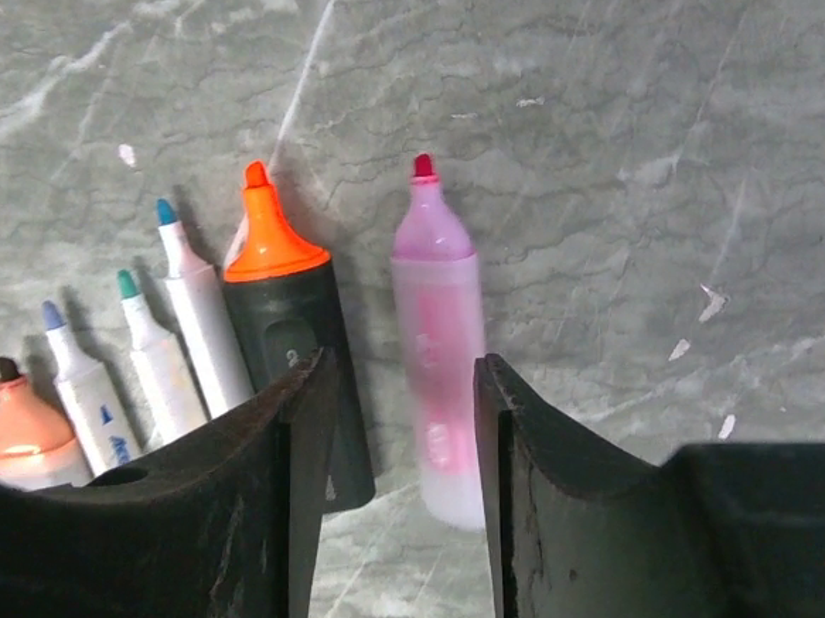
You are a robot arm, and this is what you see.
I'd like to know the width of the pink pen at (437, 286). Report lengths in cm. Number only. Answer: 2.2
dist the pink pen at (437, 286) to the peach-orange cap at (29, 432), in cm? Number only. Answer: 11.6
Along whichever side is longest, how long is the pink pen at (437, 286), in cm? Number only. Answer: 10.8
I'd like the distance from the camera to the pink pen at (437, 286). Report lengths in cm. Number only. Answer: 15.6
